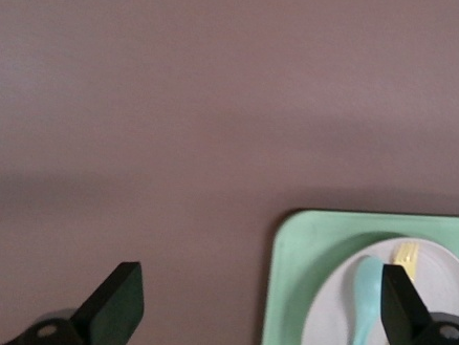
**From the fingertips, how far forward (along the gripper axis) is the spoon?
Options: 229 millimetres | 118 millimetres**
229 millimetres

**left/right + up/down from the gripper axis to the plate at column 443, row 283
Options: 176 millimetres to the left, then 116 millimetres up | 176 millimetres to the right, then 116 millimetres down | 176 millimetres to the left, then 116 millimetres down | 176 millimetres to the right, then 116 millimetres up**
176 millimetres to the right, then 116 millimetres down

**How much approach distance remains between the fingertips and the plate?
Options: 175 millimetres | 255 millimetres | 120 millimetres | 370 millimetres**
255 millimetres

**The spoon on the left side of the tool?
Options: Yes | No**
No

